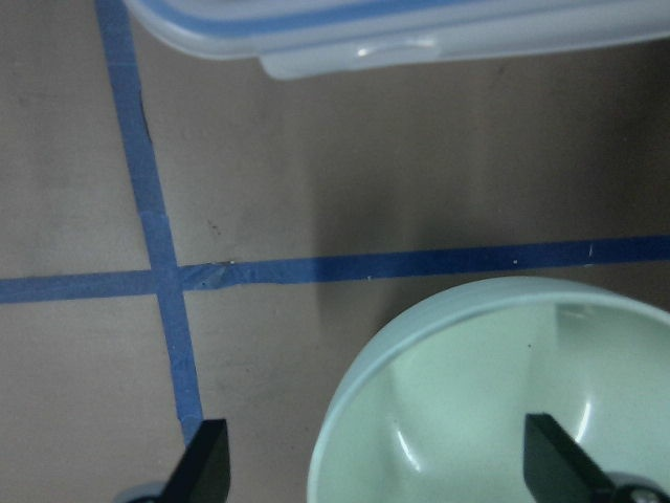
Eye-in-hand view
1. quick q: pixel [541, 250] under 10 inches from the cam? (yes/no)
yes
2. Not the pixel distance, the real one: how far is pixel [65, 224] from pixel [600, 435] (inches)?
8.5 inches
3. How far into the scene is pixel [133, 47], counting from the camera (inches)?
6.2 inches
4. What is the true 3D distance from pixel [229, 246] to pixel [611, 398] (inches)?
6.0 inches
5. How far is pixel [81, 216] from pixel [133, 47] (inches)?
2.5 inches
